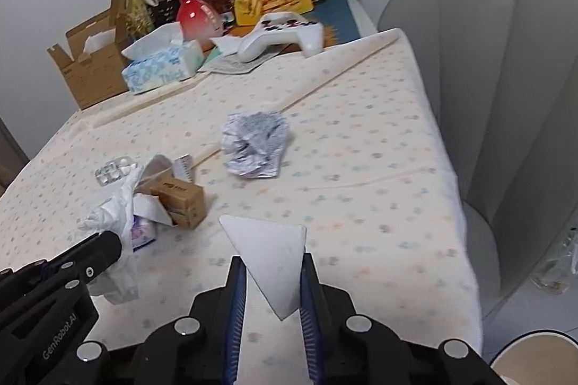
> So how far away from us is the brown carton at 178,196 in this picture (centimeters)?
27.3 centimeters.
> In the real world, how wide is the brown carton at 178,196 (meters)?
0.036 meters.
